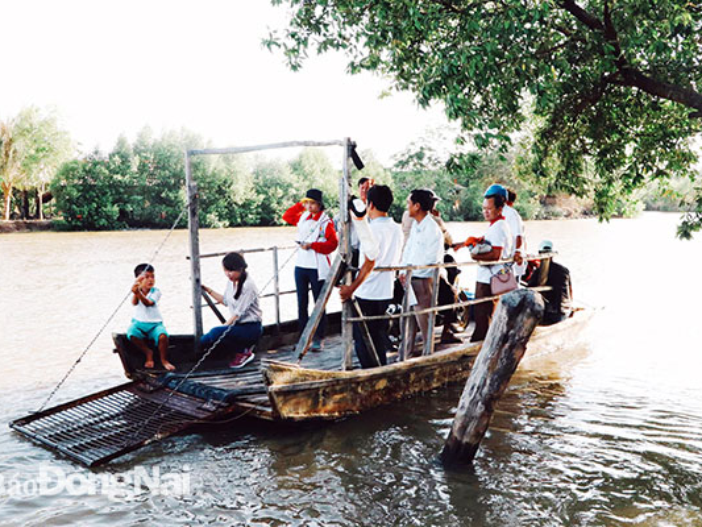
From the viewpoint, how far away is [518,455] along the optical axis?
5814 millimetres

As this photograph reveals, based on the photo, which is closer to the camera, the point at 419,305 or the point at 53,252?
the point at 419,305

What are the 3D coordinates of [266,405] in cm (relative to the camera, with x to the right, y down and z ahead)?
(-83, 139, 578)

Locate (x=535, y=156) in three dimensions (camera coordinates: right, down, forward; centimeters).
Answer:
(254, -148, 817)

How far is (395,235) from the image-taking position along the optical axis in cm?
638

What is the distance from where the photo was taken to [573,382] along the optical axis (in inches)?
336

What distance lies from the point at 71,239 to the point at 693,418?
40661 millimetres

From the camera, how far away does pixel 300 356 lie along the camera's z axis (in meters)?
6.01

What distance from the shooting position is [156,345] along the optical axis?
6764 millimetres

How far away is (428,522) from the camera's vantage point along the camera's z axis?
4.52 metres

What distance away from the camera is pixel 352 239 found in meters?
6.74

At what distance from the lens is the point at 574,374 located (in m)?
8.96

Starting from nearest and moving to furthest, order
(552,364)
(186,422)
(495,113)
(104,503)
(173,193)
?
(104,503) < (186,422) < (495,113) < (552,364) < (173,193)

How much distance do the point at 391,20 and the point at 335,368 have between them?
165 inches

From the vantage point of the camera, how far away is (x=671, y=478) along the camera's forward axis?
5.34 meters

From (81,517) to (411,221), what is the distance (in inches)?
196

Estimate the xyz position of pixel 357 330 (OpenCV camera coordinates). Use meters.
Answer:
(0.07, 0.73, 6.52)

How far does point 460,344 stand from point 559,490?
339 centimetres

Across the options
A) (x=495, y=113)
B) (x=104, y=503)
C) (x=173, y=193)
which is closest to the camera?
(x=104, y=503)

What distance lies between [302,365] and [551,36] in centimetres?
472

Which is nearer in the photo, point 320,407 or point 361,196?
point 320,407

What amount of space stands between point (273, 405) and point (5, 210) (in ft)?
176

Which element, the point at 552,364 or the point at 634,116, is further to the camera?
the point at 552,364
